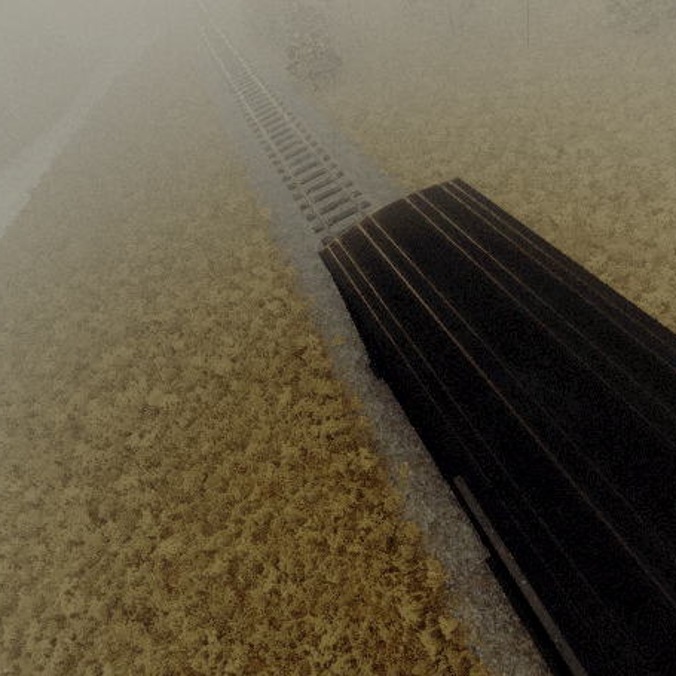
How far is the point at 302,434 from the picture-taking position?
1393 cm

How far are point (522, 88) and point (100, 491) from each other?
23160 millimetres

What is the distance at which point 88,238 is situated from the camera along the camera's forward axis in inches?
1007

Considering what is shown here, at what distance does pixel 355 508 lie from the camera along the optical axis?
12.2 metres

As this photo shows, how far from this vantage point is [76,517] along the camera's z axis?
1444 cm

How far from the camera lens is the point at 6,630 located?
12.8 meters

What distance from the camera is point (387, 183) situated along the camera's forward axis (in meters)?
19.4

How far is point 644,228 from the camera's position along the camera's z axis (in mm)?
14099

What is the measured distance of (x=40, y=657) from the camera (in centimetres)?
1261

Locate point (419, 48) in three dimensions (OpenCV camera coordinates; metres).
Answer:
(5.05, -18.00, 27.55)

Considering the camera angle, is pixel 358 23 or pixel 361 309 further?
pixel 358 23

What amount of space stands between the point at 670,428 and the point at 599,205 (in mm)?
12057

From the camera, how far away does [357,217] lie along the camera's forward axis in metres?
18.3

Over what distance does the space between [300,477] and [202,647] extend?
4.02 meters

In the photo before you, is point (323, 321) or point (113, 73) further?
point (113, 73)

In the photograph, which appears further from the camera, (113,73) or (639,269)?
(113,73)

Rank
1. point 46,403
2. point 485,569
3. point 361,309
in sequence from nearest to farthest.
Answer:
point 361,309 → point 485,569 → point 46,403

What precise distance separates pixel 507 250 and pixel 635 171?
11334 mm

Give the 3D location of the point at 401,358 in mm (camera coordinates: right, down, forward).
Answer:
(1005, 285, 7572)

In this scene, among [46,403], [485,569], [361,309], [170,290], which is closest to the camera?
[361,309]

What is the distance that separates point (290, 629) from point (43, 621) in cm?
683
